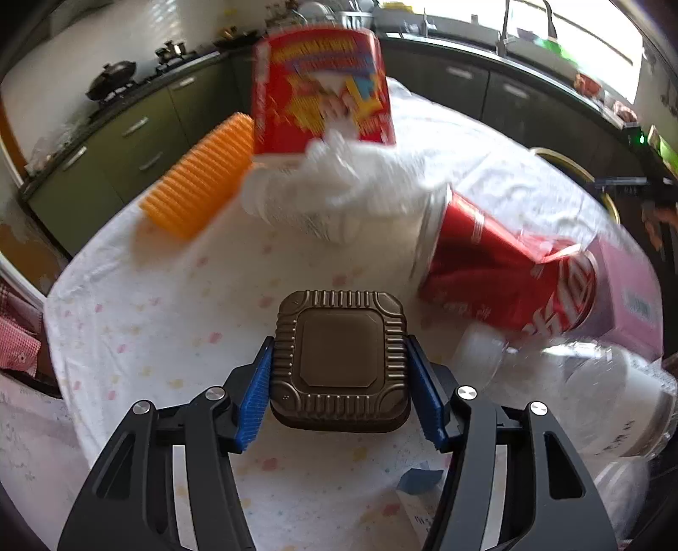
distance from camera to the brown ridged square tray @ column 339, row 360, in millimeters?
106 mm

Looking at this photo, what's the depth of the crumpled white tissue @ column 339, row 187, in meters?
0.127 m

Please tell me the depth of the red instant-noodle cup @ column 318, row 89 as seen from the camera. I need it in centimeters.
14.6 cm

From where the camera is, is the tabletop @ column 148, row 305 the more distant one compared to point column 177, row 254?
No

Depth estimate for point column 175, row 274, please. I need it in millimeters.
178 mm

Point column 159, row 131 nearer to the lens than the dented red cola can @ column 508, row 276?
No

